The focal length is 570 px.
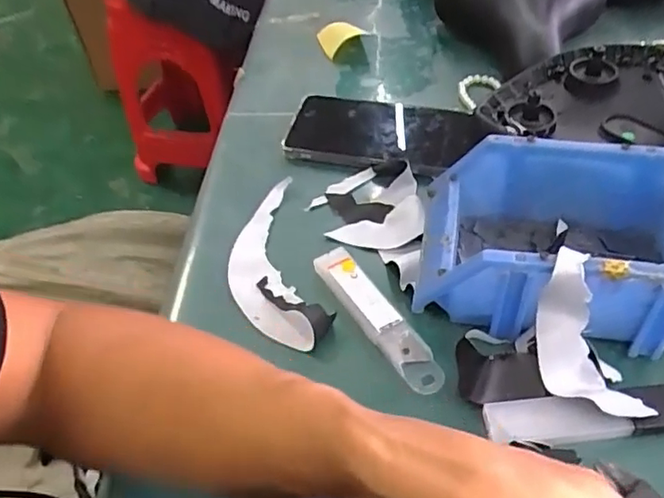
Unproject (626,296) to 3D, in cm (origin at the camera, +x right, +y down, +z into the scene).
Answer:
(17.1, 2.7, 32.2)

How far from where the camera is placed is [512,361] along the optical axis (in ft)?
1.102

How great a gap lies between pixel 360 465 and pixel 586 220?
0.981 feet

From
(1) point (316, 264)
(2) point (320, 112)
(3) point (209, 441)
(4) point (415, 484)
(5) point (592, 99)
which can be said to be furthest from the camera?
(2) point (320, 112)

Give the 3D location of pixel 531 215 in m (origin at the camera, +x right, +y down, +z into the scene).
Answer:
(0.152, -0.026, 0.426)

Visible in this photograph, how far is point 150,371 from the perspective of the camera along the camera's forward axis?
0.888ft

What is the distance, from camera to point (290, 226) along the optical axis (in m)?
0.451

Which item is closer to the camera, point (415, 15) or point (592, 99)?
point (592, 99)

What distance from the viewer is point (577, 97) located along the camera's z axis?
1.602 ft

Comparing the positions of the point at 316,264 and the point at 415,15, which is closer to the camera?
the point at 316,264

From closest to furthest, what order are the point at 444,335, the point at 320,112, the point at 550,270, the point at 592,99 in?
the point at 550,270 → the point at 444,335 → the point at 592,99 → the point at 320,112

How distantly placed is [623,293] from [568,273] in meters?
0.043

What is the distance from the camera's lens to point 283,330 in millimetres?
385

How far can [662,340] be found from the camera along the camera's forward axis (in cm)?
32.9

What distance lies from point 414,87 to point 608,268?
0.353 meters

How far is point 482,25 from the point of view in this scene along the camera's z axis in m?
0.734

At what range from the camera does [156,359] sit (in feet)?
0.892

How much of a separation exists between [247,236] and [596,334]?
0.850ft

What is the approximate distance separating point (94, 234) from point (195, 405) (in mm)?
810

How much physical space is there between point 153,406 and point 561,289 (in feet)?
0.724

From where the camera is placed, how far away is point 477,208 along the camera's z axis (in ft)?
1.408

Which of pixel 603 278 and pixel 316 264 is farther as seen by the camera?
pixel 316 264

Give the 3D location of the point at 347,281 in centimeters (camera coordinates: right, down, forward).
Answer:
(1.1, 2.3, 39.8)
